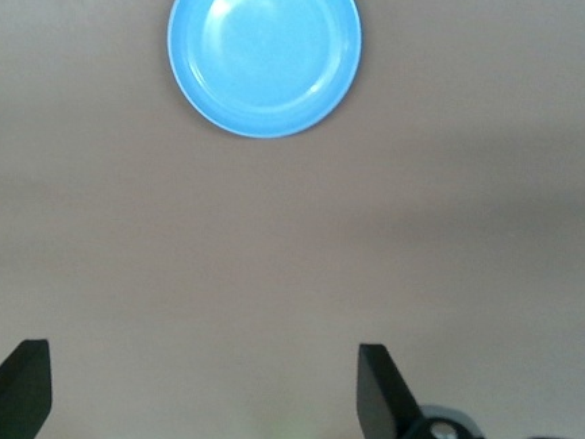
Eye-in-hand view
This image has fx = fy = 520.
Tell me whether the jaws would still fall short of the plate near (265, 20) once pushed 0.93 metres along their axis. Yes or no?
no
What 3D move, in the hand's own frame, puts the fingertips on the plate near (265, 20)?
right by 37 millimetres, up by 165 millimetres, forward by 410 millimetres
